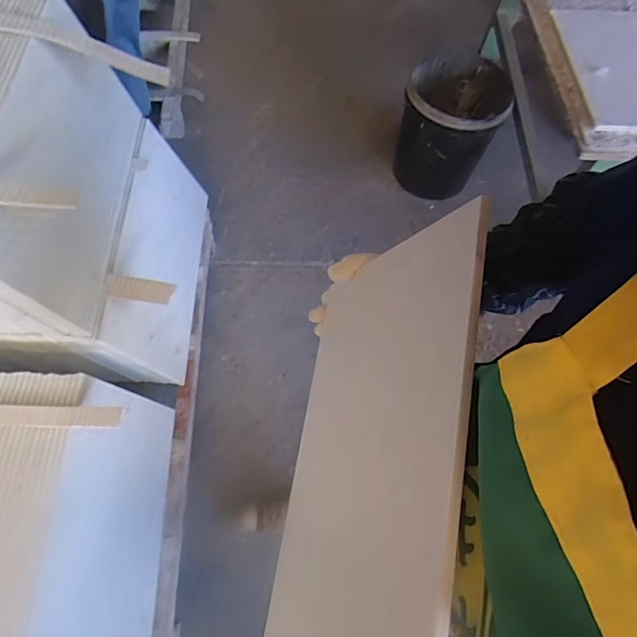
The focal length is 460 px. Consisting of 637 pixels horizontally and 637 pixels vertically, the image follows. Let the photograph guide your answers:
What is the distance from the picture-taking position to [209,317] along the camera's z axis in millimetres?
1426

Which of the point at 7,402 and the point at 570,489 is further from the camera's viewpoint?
the point at 7,402

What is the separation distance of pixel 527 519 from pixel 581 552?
3.0 cm

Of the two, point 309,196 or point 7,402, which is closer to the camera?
point 7,402

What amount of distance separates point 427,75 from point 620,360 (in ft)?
4.989

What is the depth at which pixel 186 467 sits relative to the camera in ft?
3.463

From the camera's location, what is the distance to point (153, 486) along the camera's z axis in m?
0.965

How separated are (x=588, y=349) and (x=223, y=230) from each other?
1399 millimetres

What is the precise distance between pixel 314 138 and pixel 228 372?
938 mm

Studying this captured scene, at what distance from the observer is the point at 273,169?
161.5 cm

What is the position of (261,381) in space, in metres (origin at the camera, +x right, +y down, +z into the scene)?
(-0.167, 0.186, 1.337)

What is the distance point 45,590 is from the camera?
2.533ft

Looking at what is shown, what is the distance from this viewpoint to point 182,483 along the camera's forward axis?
3.415ft

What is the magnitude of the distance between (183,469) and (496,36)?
5.803 feet

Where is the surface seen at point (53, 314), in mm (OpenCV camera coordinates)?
(-457, -7, 787)

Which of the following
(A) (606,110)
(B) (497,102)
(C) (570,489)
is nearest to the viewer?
(C) (570,489)

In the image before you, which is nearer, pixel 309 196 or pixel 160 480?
pixel 160 480

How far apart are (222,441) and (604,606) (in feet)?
3.348

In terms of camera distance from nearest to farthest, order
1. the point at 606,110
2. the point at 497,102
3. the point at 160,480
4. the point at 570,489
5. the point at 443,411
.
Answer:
the point at 570,489
the point at 443,411
the point at 606,110
the point at 160,480
the point at 497,102

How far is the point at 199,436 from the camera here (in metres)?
1.128

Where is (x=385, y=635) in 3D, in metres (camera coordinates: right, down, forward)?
(0.068, 0.323, 0.465)

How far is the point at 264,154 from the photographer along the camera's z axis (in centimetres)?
163.9

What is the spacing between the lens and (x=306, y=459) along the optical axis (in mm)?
550
